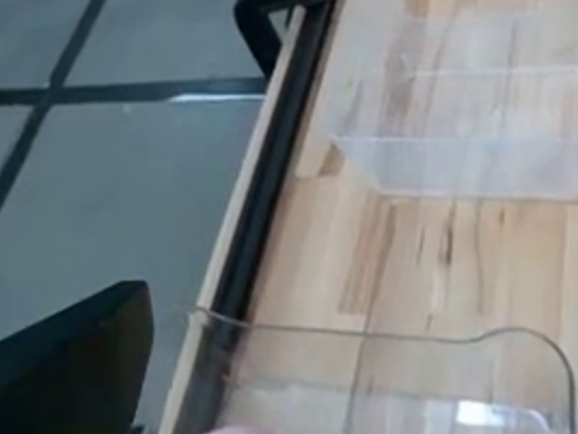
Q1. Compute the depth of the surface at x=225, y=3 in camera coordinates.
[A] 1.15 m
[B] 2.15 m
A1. [B] 2.15 m

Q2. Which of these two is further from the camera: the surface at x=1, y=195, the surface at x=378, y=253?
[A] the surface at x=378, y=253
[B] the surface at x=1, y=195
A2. [B] the surface at x=1, y=195

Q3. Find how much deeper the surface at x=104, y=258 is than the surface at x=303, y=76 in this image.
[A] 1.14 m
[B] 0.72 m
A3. [A] 1.14 m

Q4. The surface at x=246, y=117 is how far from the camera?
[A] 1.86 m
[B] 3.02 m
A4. [A] 1.86 m

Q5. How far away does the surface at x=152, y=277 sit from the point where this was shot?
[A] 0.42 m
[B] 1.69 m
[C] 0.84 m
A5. [B] 1.69 m

